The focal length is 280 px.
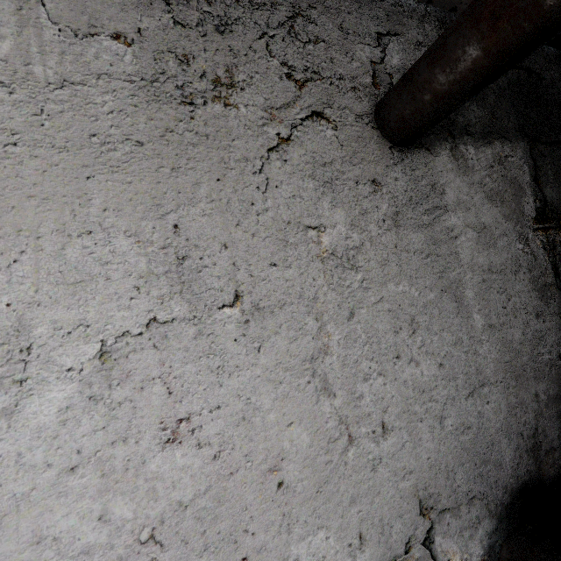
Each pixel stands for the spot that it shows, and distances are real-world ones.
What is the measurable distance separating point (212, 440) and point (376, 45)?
425 centimetres

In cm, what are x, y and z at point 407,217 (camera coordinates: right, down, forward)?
(133, -66, 295)

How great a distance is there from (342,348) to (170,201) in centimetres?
183

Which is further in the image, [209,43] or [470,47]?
[209,43]

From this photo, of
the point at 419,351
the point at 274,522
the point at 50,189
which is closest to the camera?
the point at 50,189

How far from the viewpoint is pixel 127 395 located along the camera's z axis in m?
1.82

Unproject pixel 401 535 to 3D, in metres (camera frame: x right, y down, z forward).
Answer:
(1.02, 2.16, 2.38)

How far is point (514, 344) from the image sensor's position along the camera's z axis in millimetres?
3275

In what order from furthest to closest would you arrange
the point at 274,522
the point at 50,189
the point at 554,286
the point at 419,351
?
the point at 554,286
the point at 419,351
the point at 274,522
the point at 50,189

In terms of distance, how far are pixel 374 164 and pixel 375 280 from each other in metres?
1.22

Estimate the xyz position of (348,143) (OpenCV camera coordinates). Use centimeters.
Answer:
(68, -137, 280)

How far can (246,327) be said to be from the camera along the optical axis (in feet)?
7.10

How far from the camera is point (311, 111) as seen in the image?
2693 mm

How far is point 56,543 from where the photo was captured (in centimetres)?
159

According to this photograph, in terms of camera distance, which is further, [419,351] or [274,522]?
[419,351]

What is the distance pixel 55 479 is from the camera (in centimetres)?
163

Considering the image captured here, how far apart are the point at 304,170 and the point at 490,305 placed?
8.61 feet

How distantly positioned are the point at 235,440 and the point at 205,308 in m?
0.97

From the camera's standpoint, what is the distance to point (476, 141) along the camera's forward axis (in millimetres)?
3576

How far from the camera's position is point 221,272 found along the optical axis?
215 centimetres

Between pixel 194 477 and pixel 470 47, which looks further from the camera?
pixel 470 47

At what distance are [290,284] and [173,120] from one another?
1587 mm

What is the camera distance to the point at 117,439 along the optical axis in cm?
176
